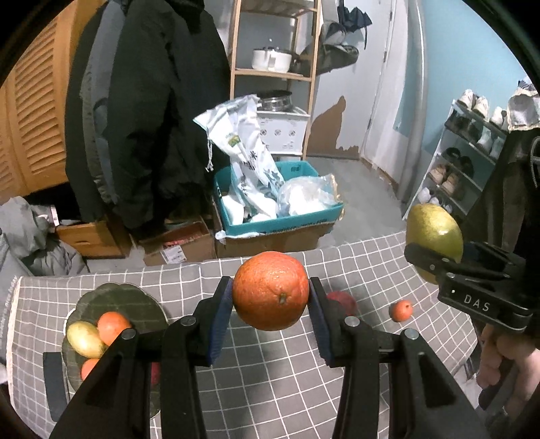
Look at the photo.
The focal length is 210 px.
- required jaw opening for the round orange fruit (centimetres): 4.0
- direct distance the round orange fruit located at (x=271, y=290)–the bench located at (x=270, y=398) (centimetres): 25.6
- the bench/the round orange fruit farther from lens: bench
